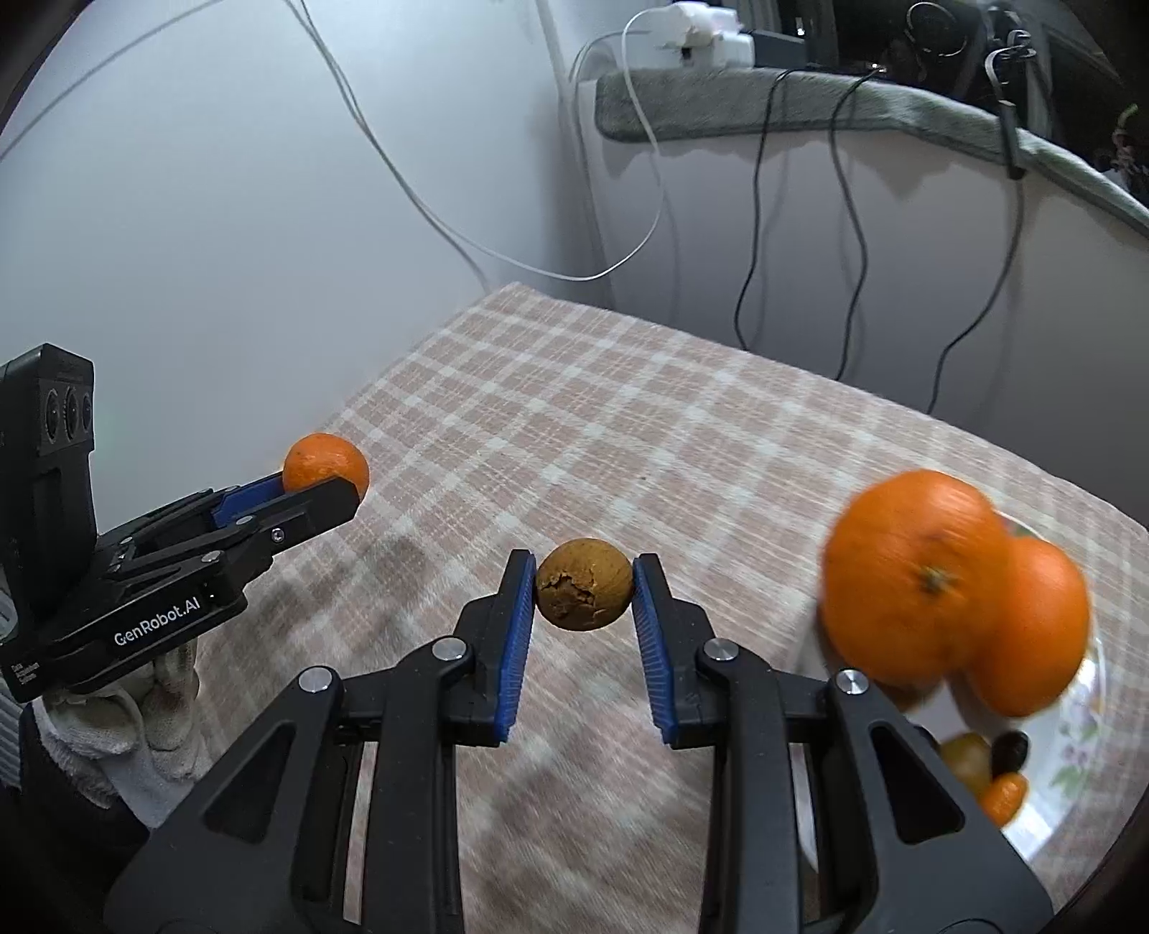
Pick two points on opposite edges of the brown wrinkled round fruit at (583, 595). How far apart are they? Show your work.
Actual size ≈ 2.5 cm
Edge pixels: (583, 538), (583, 630)
Apparent size = 630 - 538 = 92 px
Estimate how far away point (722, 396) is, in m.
0.262
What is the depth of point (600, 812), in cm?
12.9
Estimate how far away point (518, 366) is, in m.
0.328
